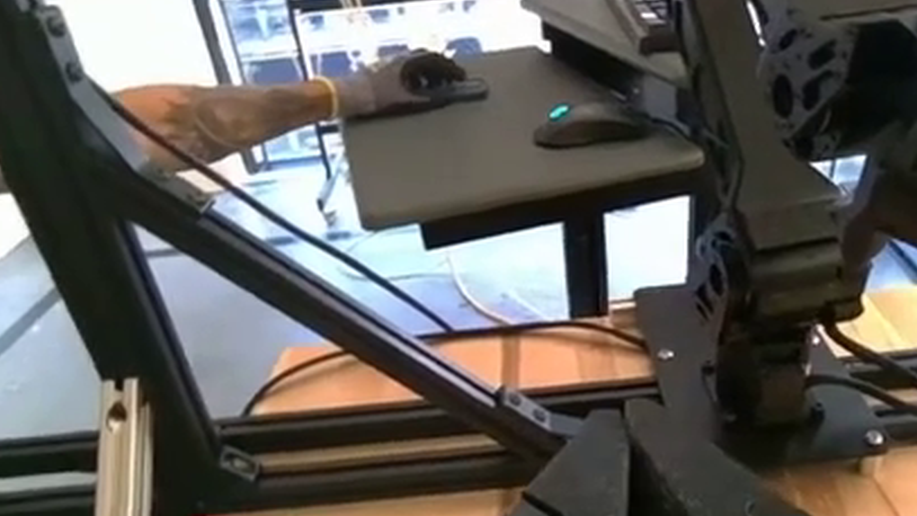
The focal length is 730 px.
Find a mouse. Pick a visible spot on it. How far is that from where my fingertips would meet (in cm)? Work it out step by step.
Where the fingertips would meet: pixel (627, 427), depth ≈ 10.9 cm
Mouse: pixel (591, 122), depth ≈ 79.5 cm
Forward = object depth - fingertip depth = 79.5 - 10.9 = 68.6 cm
Right of the fingertips ≈ 2.7 cm
Down from the fingertips ≈ -21.4 cm
Total distance = sqrt(forward^2 + right^2 + down^2) = sqrt(68.6^2 + 2.7^2 + (-21.4)^2) = 71.9 cm
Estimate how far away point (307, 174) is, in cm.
331.3
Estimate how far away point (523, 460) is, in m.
0.453
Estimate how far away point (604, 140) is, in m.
0.798
